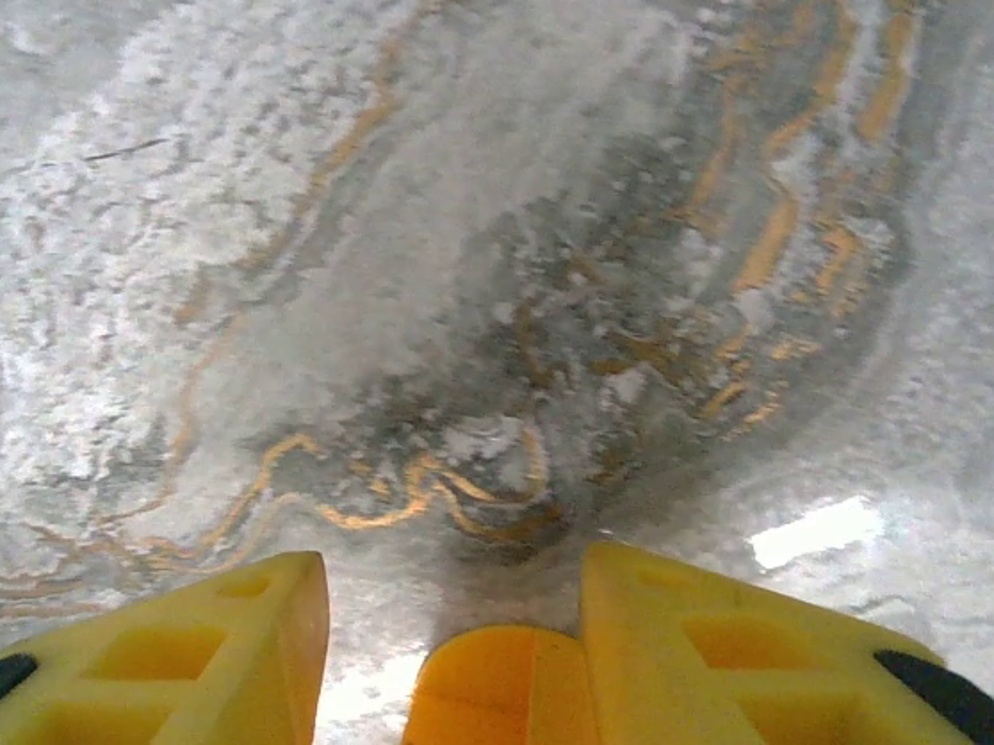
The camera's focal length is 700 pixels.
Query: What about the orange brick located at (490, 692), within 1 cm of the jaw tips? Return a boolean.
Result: False
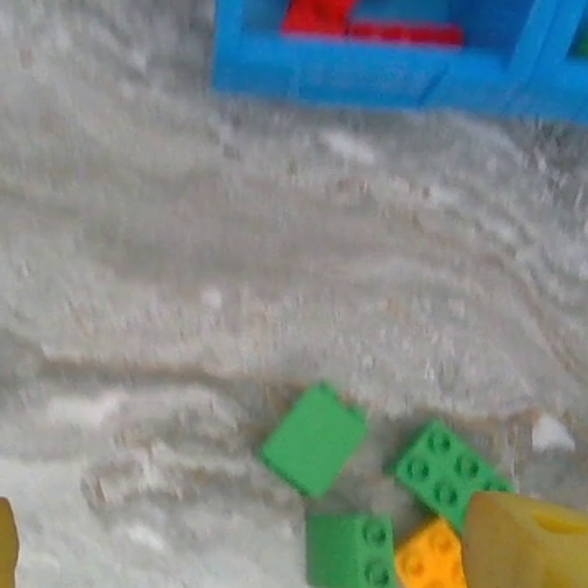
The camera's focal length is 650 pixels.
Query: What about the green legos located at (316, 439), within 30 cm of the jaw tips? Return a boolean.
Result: True
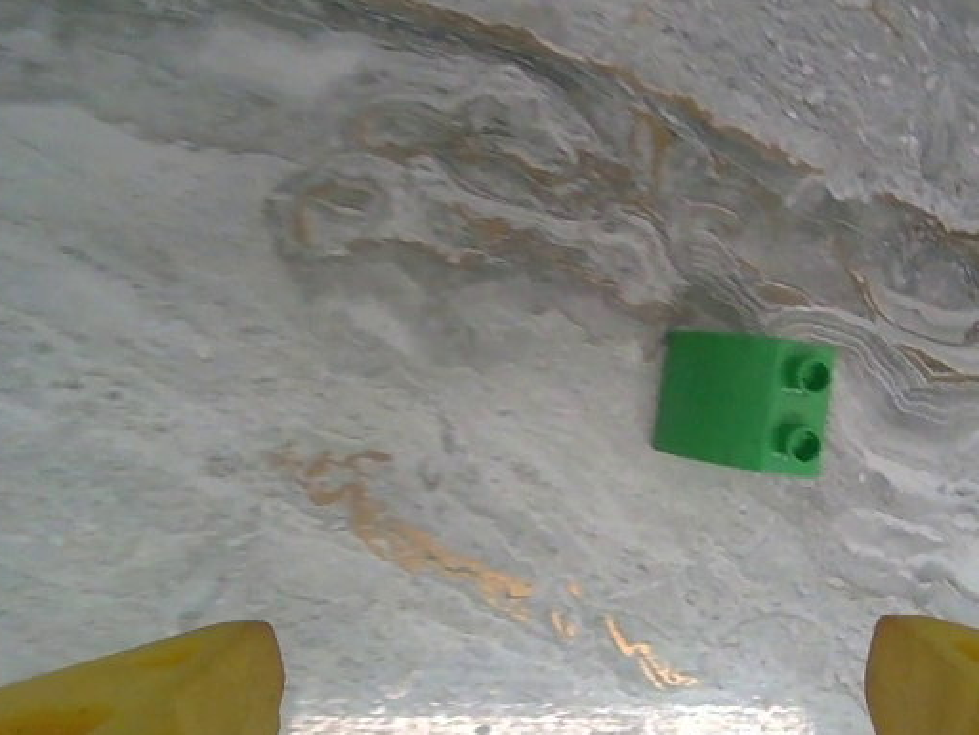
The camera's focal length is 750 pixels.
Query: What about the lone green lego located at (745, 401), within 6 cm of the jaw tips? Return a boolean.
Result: False
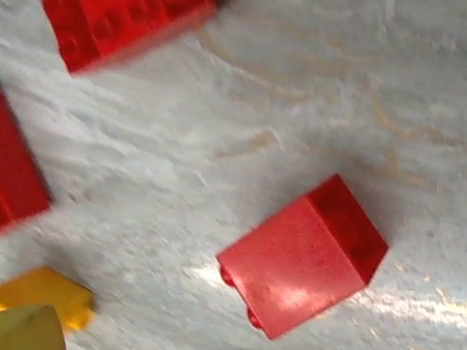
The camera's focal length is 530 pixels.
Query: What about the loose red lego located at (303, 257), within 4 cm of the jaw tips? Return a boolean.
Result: False
